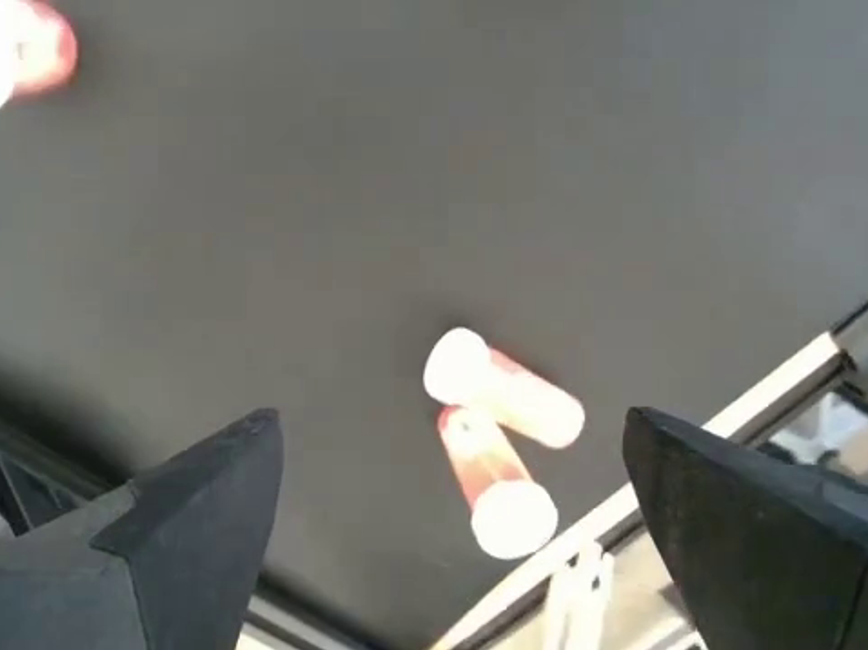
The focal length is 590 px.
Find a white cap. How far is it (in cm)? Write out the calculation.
Location: (512, 514)
Endpoints: (471, 520), (556, 520)
Size in the image = 556 − 471 = 85 px
Physical size ≈ 2.9 cm
Depth = focal length × physical size ÷ size in the image = 590 × 2.9 ÷ 85 = 20.1 cm
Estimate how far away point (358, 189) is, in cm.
19.6
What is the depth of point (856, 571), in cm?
5.7
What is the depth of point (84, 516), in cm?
6.6
